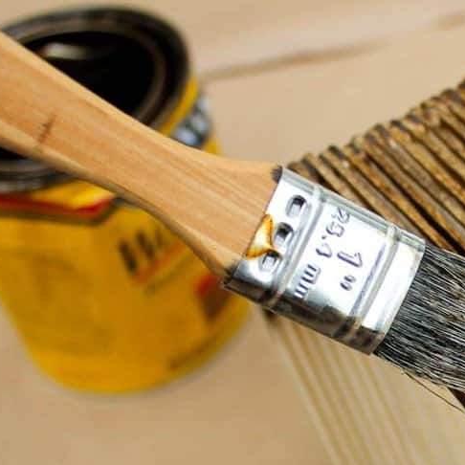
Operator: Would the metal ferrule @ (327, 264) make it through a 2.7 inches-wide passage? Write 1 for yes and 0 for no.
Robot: 1
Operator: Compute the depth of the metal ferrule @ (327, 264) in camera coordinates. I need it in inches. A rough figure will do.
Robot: Close to 12 inches.
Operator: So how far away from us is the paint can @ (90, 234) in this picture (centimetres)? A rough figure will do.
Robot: It's 41 centimetres away.
